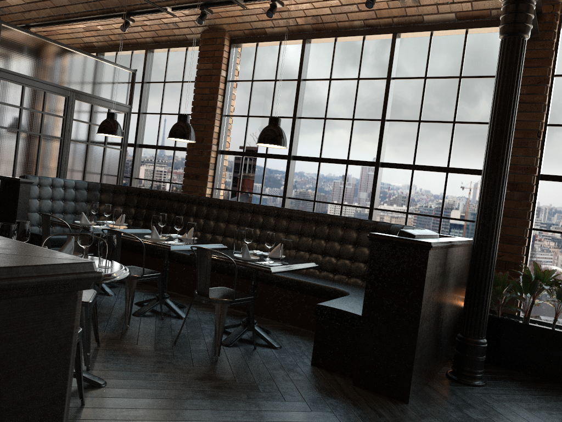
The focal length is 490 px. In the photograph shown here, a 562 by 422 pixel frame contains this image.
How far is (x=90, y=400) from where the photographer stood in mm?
2870

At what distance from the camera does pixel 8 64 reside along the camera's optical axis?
20.4 ft

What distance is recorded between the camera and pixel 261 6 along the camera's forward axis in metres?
6.15

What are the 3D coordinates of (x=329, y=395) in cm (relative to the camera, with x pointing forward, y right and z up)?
(341, 34, -129)

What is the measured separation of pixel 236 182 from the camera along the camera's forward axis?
6.98 m

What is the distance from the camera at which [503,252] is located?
196 inches

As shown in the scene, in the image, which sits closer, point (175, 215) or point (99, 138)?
point (175, 215)

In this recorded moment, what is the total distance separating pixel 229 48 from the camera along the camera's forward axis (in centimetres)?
703

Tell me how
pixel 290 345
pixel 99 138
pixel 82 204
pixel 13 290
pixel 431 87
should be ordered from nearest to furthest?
pixel 13 290, pixel 290 345, pixel 431 87, pixel 82 204, pixel 99 138

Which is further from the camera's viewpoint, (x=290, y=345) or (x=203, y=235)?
(x=203, y=235)

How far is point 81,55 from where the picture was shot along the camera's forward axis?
23.2ft

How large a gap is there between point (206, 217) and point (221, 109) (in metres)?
1.68

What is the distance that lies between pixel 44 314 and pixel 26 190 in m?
5.80

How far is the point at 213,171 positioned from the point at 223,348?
3.45 metres

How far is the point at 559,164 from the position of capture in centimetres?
492

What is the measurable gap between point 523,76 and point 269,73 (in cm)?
324

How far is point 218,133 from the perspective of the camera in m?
7.06

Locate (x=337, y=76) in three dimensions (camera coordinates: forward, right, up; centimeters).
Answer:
(623, 73, 172)

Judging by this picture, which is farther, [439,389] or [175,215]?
[175,215]

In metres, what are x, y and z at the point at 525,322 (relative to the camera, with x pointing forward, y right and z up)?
(4.54, 2.28, -1.04)

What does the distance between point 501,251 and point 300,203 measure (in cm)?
253

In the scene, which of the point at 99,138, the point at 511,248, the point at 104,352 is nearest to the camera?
the point at 104,352

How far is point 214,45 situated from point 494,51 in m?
3.76
